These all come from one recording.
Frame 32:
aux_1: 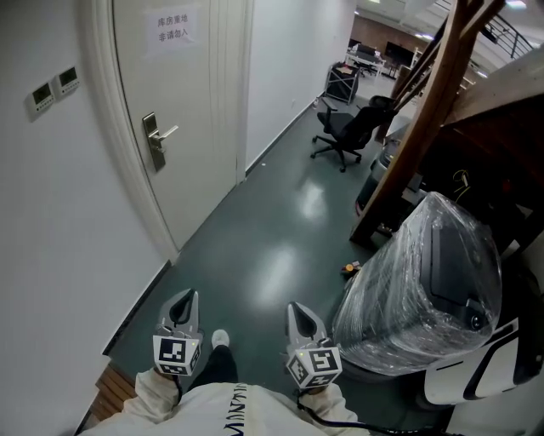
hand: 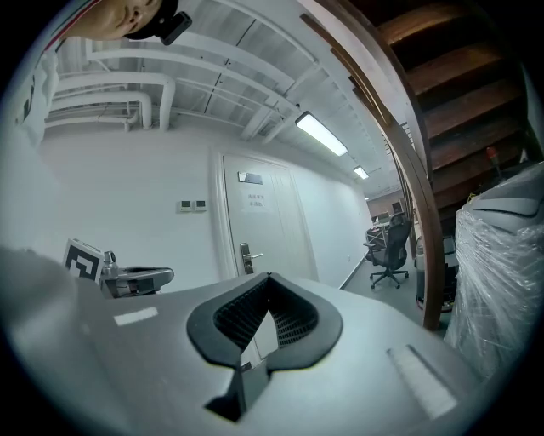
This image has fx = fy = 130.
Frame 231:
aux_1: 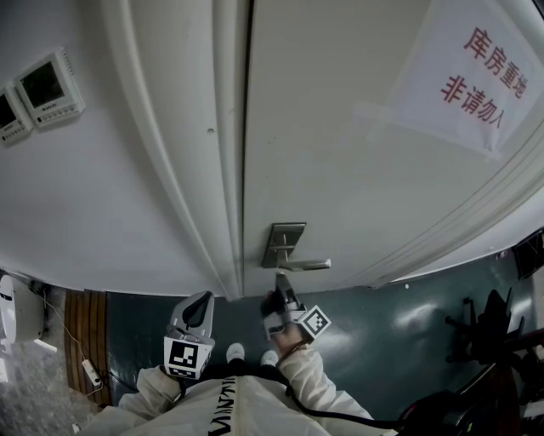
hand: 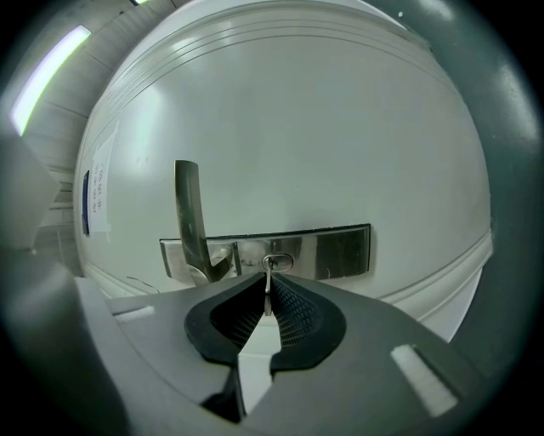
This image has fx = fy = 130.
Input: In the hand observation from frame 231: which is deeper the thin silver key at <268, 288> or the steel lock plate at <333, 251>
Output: steel lock plate
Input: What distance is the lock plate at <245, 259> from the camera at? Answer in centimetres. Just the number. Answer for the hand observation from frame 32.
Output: 99
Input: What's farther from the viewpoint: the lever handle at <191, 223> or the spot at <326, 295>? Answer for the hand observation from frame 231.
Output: lever handle at <191, 223>
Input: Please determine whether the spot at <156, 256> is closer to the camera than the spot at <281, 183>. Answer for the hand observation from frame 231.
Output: No
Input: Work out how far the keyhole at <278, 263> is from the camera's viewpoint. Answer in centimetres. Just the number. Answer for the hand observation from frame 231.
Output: 15
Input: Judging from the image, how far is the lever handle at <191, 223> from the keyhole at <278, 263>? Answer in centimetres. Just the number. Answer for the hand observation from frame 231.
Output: 11
